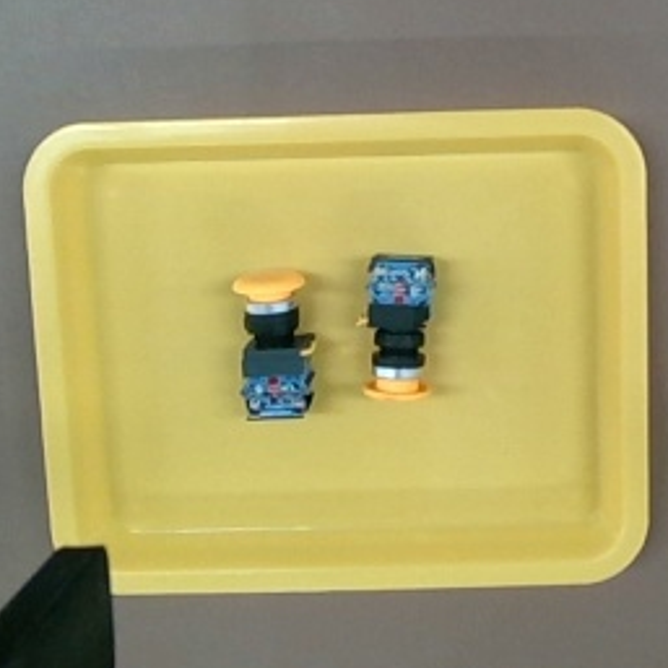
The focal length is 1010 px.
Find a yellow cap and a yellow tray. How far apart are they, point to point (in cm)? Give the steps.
Yellow cap: at (266, 284), depth ≈ 54.2 cm
Yellow tray: at (505, 479), depth ≈ 58.5 cm
Difference across the image ≈ 17.4 cm
Depth difference = 58.5 - 54.2 = 4.3 cm
Straight-line distance = √(difference across the image² + depth difference²) = √(17.4² + 4.3²) = 17.9 cm
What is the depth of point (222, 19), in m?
0.557
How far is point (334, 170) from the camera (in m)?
0.564
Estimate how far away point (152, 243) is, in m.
0.569
